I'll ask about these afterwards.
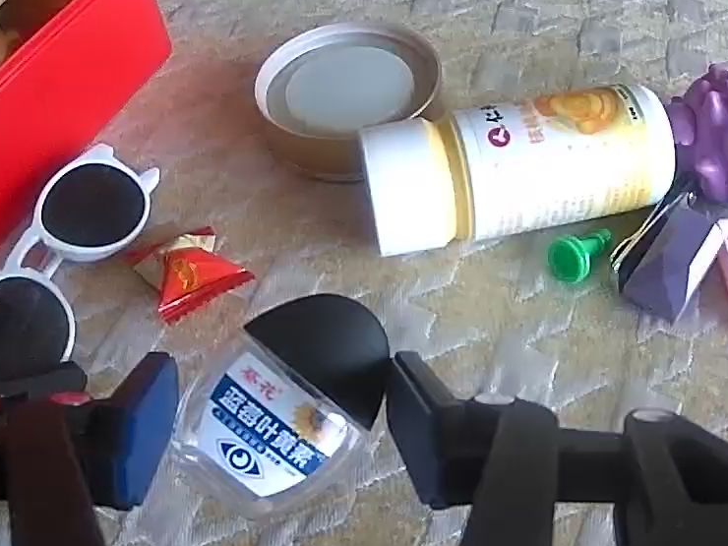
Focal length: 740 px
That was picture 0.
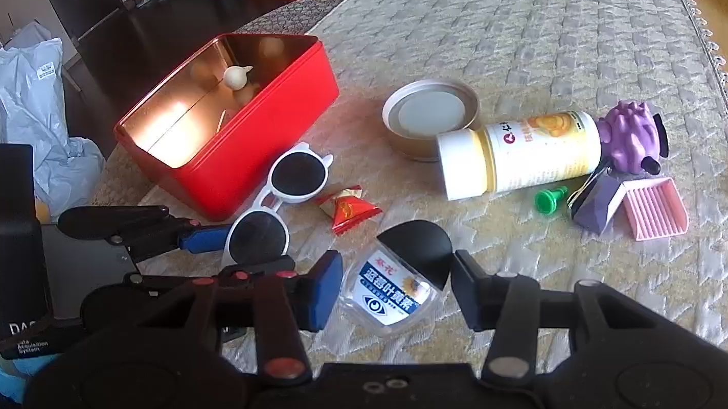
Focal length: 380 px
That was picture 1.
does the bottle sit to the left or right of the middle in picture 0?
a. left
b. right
b. right
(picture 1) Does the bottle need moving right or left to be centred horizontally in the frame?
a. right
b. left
b. left
